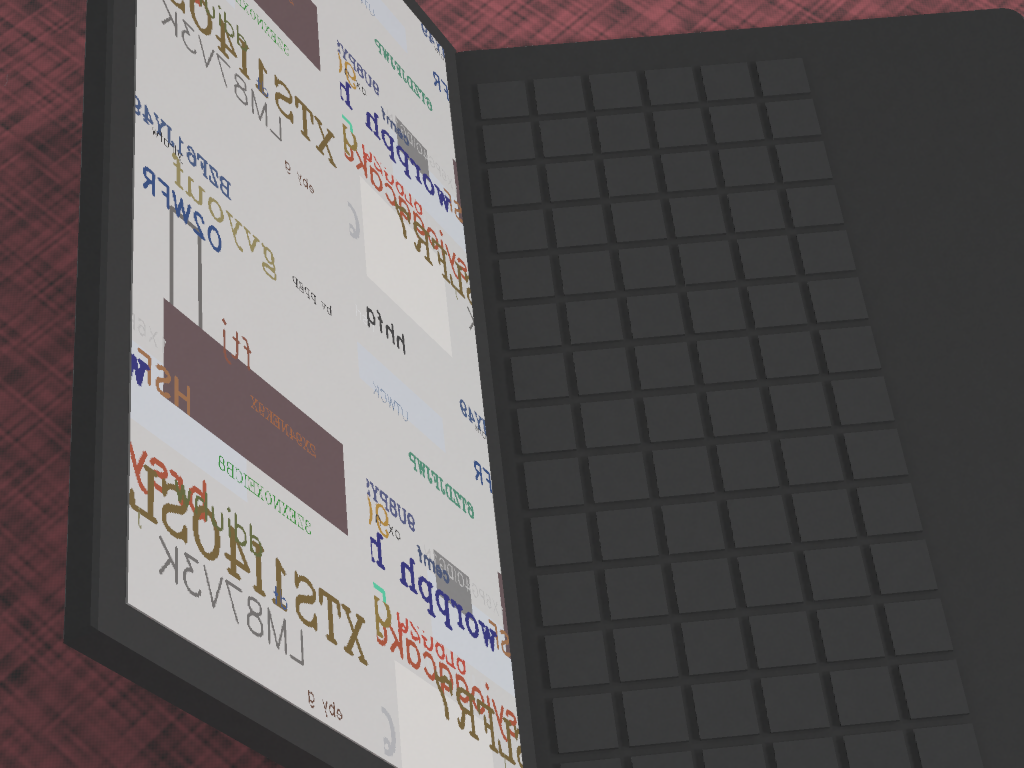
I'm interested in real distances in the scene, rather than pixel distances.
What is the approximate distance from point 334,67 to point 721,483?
0.539ft

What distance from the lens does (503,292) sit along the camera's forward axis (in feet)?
1.97

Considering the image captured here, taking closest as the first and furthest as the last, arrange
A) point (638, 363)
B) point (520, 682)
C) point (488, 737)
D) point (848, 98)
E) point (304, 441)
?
1. point (304, 441)
2. point (488, 737)
3. point (520, 682)
4. point (638, 363)
5. point (848, 98)

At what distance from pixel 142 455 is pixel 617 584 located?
190 mm

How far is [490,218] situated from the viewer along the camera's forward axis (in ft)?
2.03

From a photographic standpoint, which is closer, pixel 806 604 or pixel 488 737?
pixel 488 737

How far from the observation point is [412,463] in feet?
1.67

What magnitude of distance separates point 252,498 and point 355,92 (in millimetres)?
179

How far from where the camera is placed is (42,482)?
579mm

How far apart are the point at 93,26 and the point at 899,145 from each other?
294mm

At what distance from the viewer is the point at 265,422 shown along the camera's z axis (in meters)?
0.44

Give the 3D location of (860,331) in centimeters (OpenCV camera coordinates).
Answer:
(10.7, -1.6, 59.1)

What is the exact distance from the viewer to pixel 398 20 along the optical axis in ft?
2.03

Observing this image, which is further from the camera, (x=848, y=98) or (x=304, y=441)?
(x=848, y=98)

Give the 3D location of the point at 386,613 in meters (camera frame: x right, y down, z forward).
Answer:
(-0.030, 0.055, 0.463)

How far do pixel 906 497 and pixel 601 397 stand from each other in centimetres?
9.4

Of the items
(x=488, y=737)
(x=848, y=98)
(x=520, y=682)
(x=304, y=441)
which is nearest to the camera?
(x=304, y=441)

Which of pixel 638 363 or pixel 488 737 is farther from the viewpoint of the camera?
pixel 638 363

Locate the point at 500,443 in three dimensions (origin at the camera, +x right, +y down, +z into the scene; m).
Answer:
(-0.003, 0.018, 0.571)

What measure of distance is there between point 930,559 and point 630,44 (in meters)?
0.22

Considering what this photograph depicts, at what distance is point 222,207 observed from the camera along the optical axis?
460 millimetres

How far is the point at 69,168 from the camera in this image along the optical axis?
0.65 meters

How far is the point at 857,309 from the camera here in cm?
59.6
